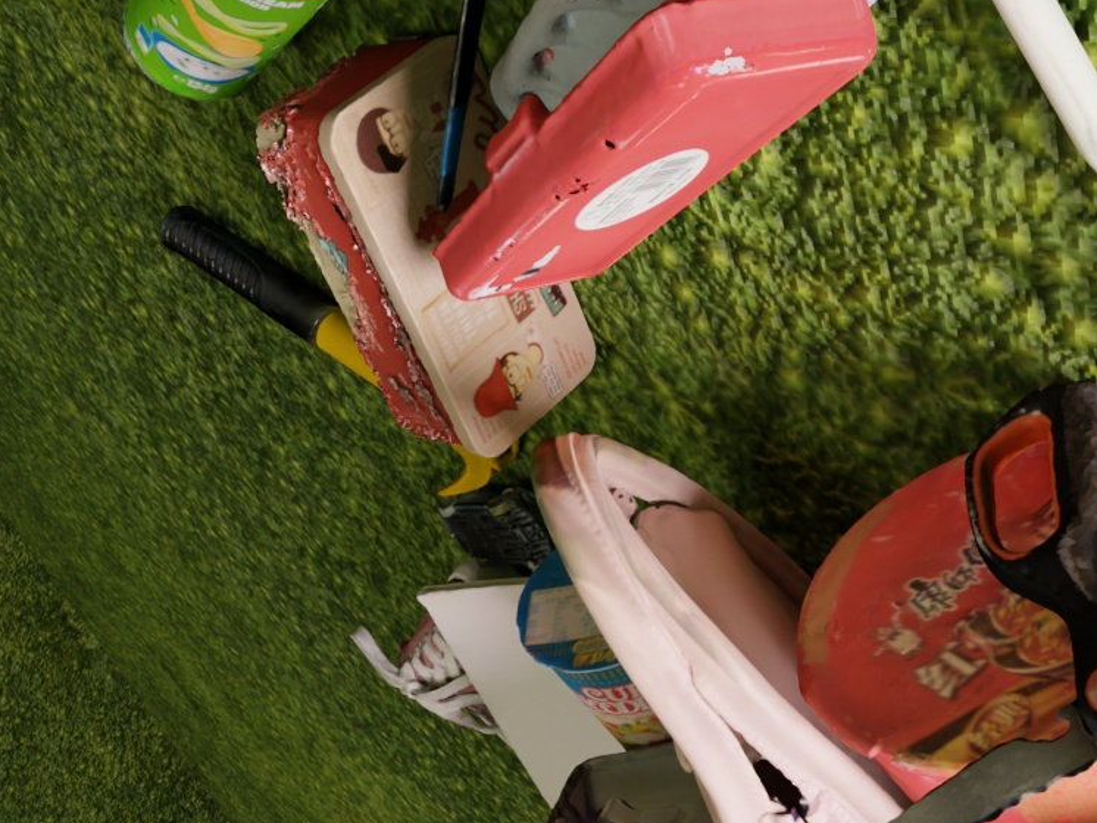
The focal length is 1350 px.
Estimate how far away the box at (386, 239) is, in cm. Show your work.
Opposite edges: (340, 60), (532, 425)
Actual size ≈ 18.2 cm
Size in the image = √((532 − 340)² + (425 − 60)²) = 412 px
Distance = focal length × actual size / size in the image = 1350 × 18.2 / 412 = 59.6 cm
